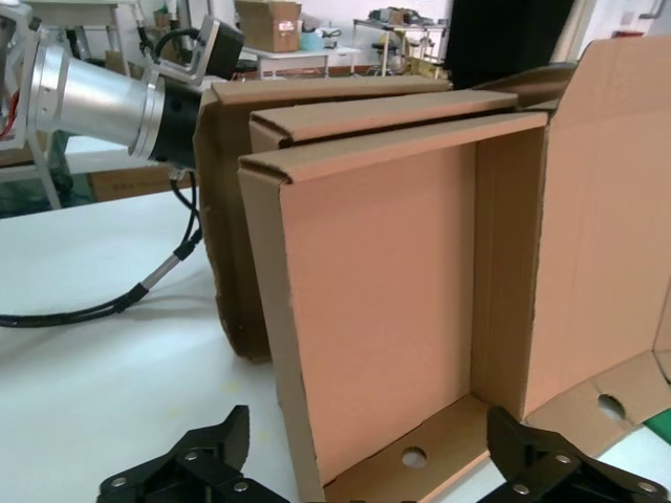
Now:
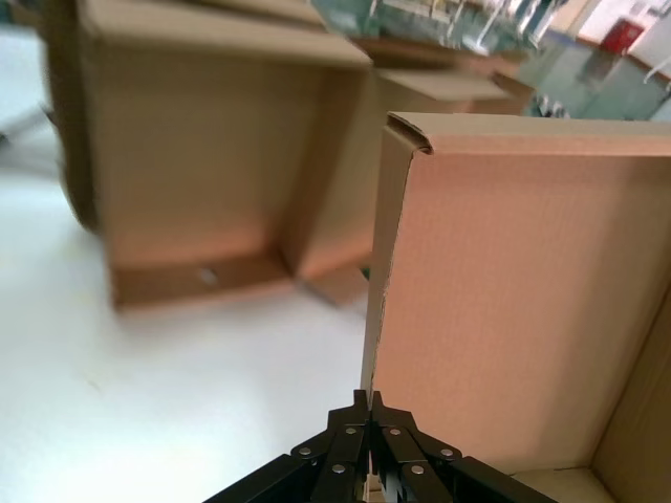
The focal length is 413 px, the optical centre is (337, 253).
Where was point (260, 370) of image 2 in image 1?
[477, 473]
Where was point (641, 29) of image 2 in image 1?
[642, 34]
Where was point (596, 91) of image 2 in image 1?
hidden
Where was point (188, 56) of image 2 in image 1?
hidden
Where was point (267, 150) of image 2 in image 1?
hidden
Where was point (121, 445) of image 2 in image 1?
out of view
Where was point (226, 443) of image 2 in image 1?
out of view
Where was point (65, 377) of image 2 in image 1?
out of view
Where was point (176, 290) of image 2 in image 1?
hidden
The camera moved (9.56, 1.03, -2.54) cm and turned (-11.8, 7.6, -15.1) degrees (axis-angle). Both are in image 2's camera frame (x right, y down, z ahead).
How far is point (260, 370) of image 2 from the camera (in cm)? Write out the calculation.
Same point in image 1: (477, 473)
Lens distortion: small
Without the rotation = (477, 473) rotated by (11.8, -7.6, 15.1) degrees = (365, 388)
Disparity in x = 365 - 260 = 105 px
Pixels from centre = 365 - 337 = 28 px
Depth = (focal length × move right - pixels from centre × move ahead) / disparity = (413 × 9.56 - 28 × (-2.54)) / 105 = (3948.28 - (-71.12)) / 105 = 4019.4 / 105 = 38.3 cm
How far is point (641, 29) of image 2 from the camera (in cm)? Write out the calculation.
Same point in image 1: (642, 34)
Lens distortion: small
Without the rotation = (642, 34) rotated by (11.8, -7.6, 15.1) degrees = (649, 28)
Disparity in x = 649 - 641 = 8 px, too small to triangulate
Depth by eye ≈ 482.7 cm
